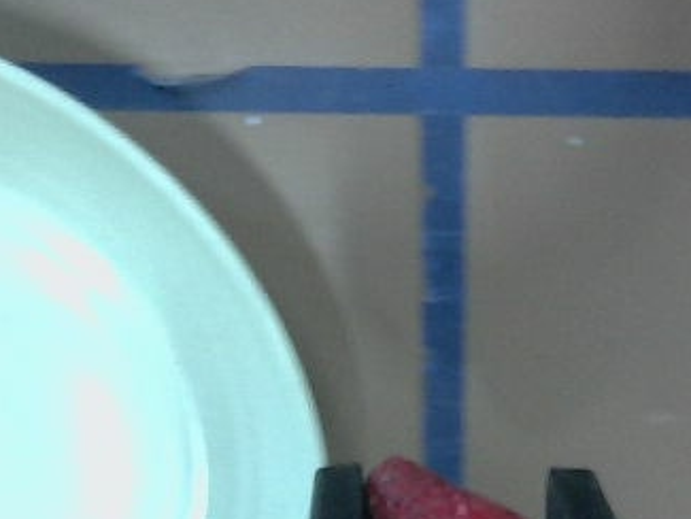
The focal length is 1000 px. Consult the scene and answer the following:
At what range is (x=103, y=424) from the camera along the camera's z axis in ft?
0.73

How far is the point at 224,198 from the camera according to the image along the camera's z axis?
0.22 metres

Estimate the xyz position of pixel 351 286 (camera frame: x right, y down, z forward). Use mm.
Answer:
(1, 6, 220)

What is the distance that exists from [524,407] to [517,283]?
29mm

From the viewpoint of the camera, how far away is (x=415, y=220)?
8.50 inches

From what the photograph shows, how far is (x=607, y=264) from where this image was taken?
216 millimetres

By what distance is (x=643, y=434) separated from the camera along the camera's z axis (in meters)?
0.23

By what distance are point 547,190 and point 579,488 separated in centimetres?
8.5

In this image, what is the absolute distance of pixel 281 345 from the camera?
201 millimetres

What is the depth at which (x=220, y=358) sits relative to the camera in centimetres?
21.1

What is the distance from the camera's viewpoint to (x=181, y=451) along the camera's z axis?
22.1 cm

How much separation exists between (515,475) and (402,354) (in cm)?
4.0

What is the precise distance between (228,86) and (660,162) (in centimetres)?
9.3

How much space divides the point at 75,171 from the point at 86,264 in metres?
0.02

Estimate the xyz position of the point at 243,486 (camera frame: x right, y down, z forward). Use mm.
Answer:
(-22, 50, 218)

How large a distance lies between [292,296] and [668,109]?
0.09m

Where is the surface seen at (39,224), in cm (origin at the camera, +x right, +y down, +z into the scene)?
(-6.3, -0.7, 21.0)

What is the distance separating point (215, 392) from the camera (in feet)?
0.70
